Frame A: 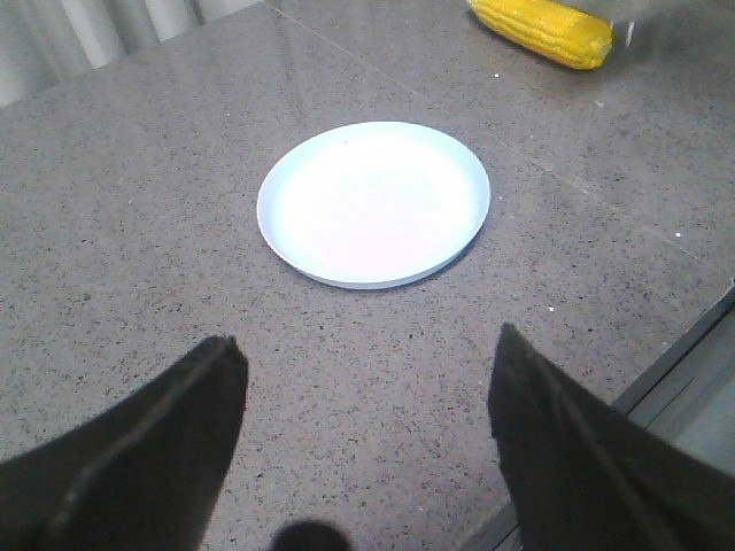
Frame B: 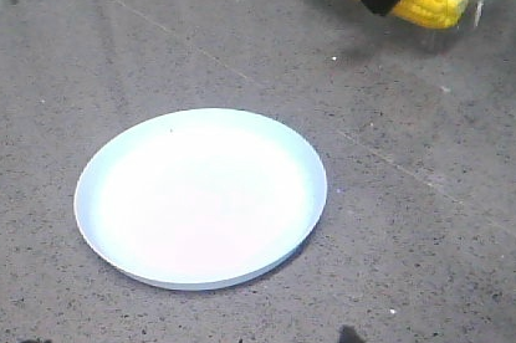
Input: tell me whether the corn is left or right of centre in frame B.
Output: right
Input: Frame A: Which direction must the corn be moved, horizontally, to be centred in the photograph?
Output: left
